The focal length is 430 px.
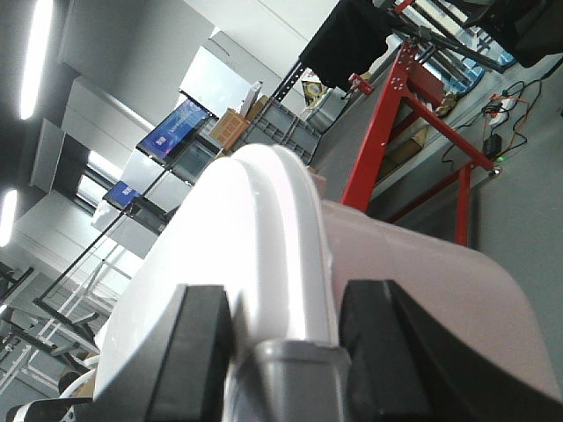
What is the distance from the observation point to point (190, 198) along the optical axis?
25.9 centimetres

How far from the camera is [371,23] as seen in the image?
7.307ft

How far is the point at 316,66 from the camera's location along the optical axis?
2.404m

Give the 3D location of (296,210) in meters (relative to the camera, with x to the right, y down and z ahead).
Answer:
(0.005, 0.005, 0.150)

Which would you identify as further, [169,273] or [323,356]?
[169,273]

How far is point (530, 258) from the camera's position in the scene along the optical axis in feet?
5.294

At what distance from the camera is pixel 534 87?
244.5cm

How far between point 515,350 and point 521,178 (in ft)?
6.604

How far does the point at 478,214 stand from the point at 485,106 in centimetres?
109.5

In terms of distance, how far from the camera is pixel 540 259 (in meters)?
1.567

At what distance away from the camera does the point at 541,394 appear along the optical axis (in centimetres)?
6.9

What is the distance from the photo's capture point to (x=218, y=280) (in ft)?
0.546

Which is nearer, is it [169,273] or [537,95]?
[169,273]

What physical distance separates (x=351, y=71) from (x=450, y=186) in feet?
2.853

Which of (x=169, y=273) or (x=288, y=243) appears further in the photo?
(x=169, y=273)

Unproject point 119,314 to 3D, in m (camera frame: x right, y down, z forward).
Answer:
(-0.101, 0.073, 0.274)

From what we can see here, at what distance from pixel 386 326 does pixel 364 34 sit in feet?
7.808
